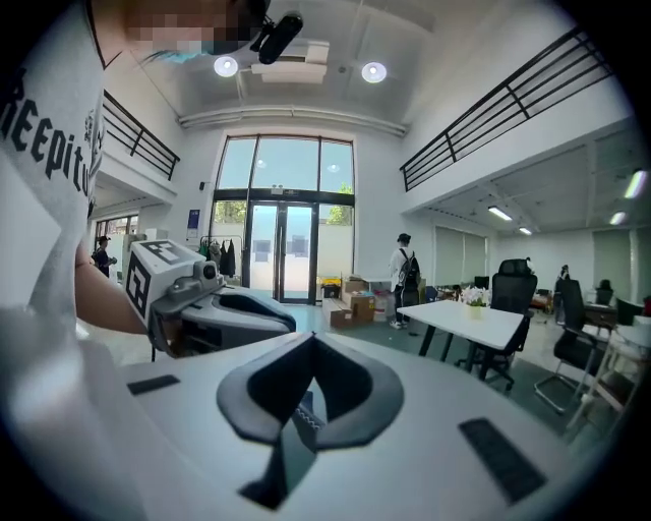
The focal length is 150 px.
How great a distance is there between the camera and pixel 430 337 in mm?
849

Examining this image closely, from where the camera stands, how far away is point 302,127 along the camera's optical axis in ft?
10.297

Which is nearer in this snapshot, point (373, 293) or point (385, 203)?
point (373, 293)

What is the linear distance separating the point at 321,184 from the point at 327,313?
299.4cm

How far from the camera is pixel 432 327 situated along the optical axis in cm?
85.0

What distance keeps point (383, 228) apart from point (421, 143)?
2246 mm

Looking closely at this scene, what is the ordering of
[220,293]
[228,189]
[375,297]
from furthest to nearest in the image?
1. [228,189]
2. [375,297]
3. [220,293]

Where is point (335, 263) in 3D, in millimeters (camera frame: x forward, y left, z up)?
(3735, -396, -85)

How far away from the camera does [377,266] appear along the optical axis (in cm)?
346.0

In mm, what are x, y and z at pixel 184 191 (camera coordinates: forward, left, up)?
(2853, 3276, 1657)

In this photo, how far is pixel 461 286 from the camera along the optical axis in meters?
3.505

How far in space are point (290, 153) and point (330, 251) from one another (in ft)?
9.032

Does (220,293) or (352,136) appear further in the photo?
(352,136)

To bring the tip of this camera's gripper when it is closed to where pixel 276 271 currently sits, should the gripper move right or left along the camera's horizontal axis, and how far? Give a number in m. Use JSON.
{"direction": "left", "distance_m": 1.007}

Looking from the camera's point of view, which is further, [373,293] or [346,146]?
[346,146]

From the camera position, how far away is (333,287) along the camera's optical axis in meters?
3.406

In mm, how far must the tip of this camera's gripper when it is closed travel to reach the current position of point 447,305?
1342

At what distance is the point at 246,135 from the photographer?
324.1cm

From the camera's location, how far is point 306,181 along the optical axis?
353.6 centimetres

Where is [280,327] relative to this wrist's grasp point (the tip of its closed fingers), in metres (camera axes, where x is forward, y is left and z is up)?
(0.016, 0.026, -0.005)

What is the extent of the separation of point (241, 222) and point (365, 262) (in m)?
3.056

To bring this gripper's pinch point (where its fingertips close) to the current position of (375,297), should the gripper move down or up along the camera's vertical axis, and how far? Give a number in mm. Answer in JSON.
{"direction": "down", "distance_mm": 650}

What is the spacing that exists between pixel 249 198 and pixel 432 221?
475.9 centimetres

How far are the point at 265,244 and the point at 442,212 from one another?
191.68 inches

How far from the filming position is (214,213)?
3269 millimetres

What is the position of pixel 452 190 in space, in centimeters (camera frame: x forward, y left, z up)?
(199.8, -226.4, 117.1)

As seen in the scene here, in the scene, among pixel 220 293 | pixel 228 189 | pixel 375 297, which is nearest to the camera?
pixel 220 293
